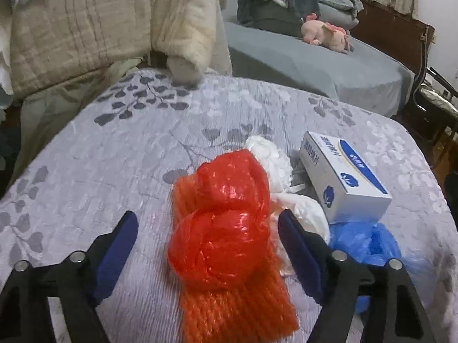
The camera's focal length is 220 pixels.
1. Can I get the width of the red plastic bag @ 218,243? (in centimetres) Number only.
5.0
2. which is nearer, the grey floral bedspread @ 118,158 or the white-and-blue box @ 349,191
white-and-blue box
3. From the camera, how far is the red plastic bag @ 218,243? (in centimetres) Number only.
9.9
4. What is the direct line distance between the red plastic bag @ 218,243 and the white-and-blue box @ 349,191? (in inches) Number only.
3.9
